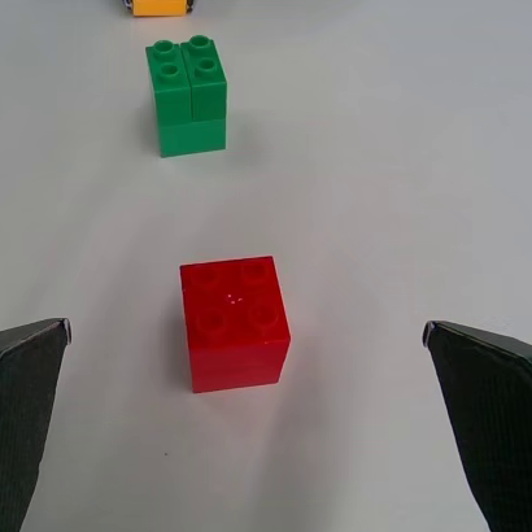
the red cube long side (mm) ... 42
the red cube est. width (mm) ... 29
the red cube depth (mm) ... 156
